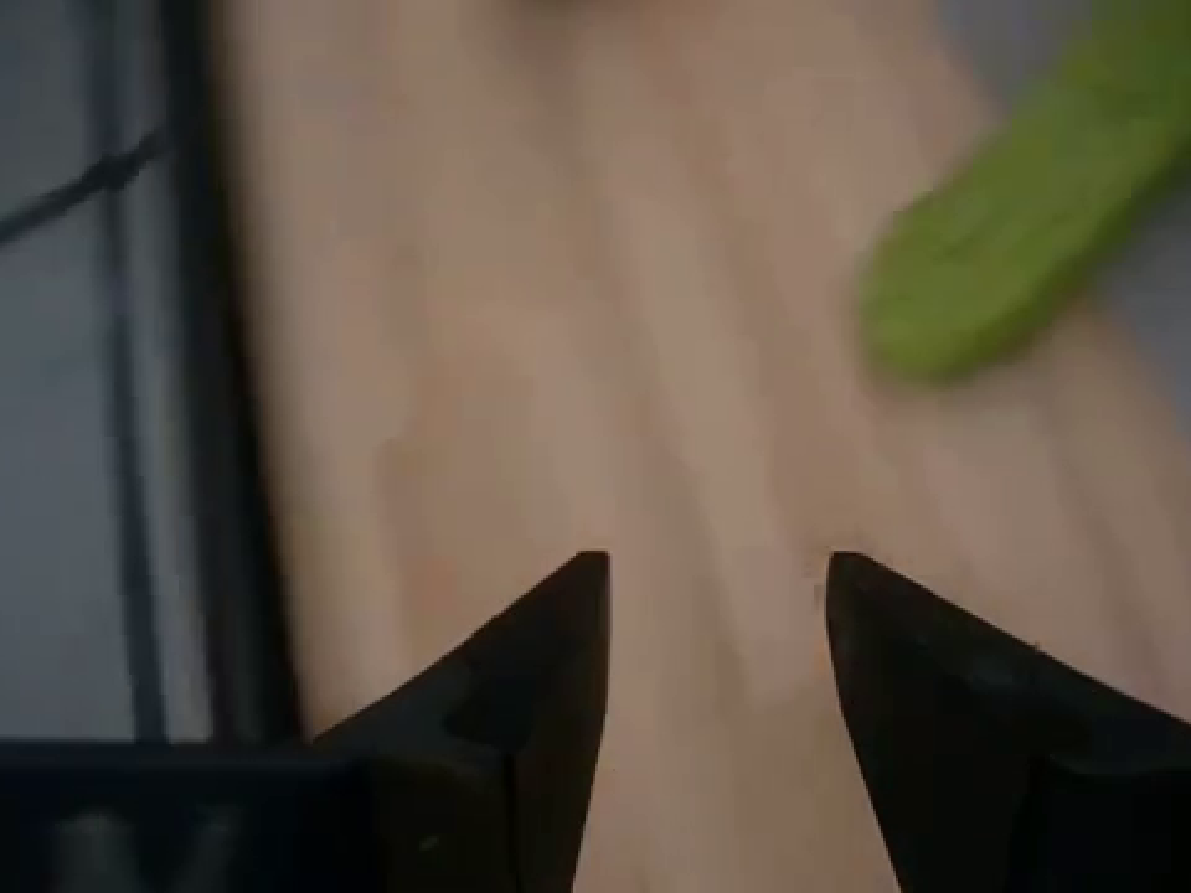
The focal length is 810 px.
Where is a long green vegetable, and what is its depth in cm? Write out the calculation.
Position in the image: (1080, 184)
Opposite edges: (1015, 107), (1139, 225)
Size in the image = √((1139 - 1015)² + (225 - 107)²) = 171 px
Actual size ≈ 3.8 cm
Depth = focal length × actual size / size in the image = 810 × 3.8 / 171 = 18.0 cm
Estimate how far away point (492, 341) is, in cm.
24.1
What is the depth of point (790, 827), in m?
0.185
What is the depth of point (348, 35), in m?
0.289
